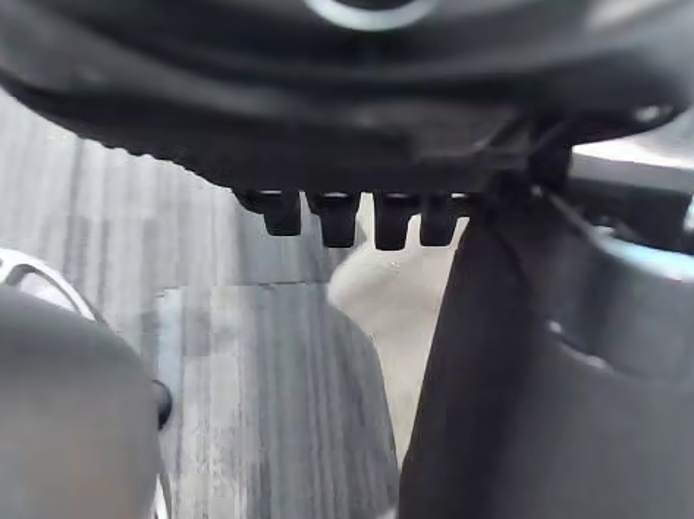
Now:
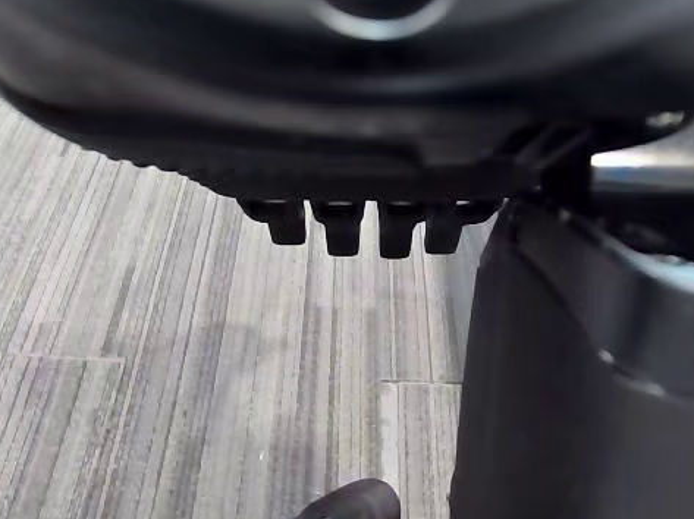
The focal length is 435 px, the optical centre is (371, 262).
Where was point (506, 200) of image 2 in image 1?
on the gripper
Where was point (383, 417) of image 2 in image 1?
[161, 321]
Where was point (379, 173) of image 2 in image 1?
on the gripper
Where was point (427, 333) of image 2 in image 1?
[213, 239]
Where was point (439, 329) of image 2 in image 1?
[226, 234]
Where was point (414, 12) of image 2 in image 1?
moved
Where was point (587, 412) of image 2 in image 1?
on the gripper
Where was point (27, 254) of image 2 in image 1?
out of view
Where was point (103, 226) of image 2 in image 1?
out of view
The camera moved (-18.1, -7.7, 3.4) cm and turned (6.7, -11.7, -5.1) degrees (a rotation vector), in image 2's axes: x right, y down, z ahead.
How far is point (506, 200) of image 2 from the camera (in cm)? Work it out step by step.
Same point in image 1: it moves with the camera, so can't triangulate
Estimated depth ≈ 6.8 cm
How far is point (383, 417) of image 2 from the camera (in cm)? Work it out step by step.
Same point in image 1: (161, 321)
Lens distortion: small
Corrected for the turn = (161, 321) rotated by (-6.7, 11.7, 5.1) degrees = (253, 353)
Parallax in x = 253 - 383 = -130 px
Pixels from centre = 253 - 371 = -118 px
Depth = (focal length · move right - pixels from centre · move ahead) / parallax = (435 · (-18.1) - (-118) · 3.4) / (-130) = (-7873.5 - (-401.2)) / (-130) = -7472.3 / (-130) = 57.5 cm
